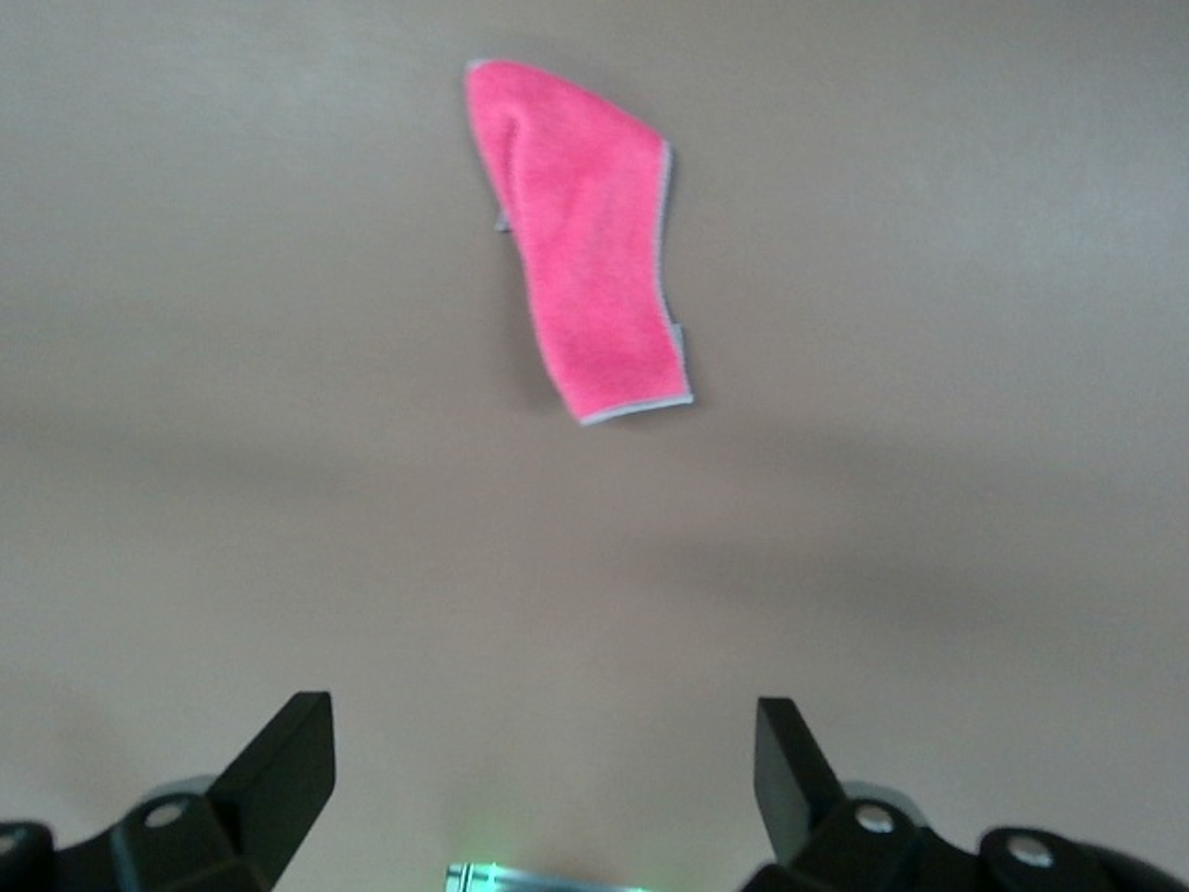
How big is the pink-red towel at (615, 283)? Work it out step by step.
Real span ≈ 21.2 cm
Edge pixels: (551, 74), (654, 408)
Span in the image = √((654 - 551)² + (408 - 74)²) = 350 px
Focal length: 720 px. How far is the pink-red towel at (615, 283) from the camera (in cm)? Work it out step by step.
Distance = focal length × real span / span in the image = 720 × 21.2 / 350 = 43.6 cm
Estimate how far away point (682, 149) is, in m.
0.456
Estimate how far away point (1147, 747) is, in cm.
57.9
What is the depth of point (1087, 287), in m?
0.475
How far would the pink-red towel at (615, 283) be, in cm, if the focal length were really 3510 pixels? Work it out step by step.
Distance = focal length × real span / span in the image = 3510 × 21.2 / 350 = 212.6 cm
